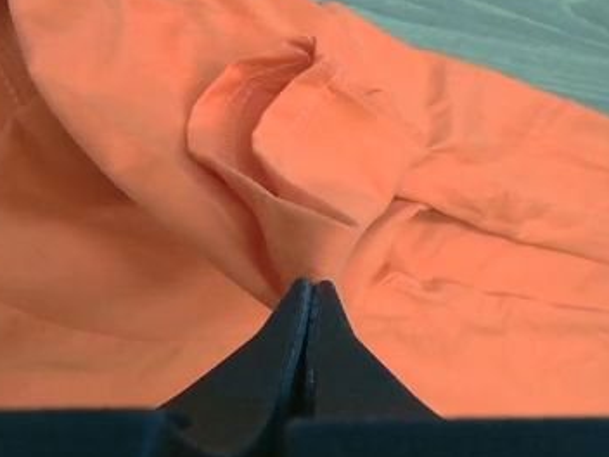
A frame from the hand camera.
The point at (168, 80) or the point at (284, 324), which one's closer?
The point at (284, 324)
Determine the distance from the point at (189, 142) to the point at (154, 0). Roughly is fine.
6 cm
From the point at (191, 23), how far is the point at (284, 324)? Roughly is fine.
18 cm
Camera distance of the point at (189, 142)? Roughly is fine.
23 cm
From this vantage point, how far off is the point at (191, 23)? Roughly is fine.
26 cm
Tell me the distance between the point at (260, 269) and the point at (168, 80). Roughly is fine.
8 cm
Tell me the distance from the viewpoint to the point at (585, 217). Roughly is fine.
40 cm
